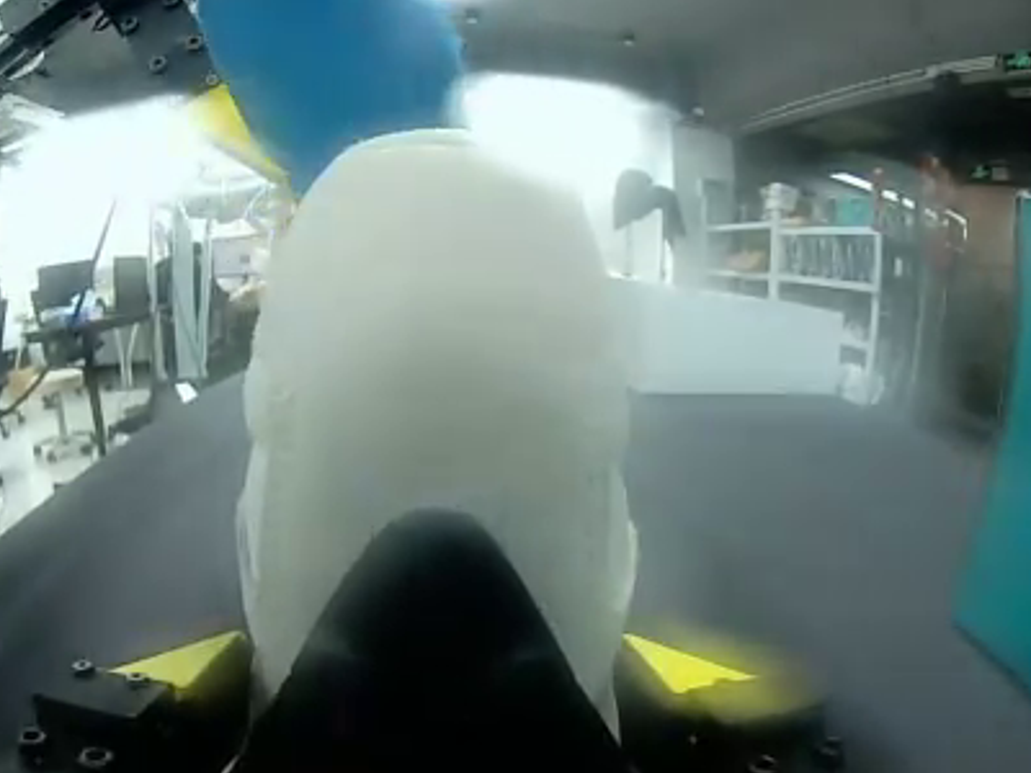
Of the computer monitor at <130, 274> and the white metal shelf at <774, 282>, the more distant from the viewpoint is the white metal shelf.
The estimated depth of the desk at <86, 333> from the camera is 175.5 cm.
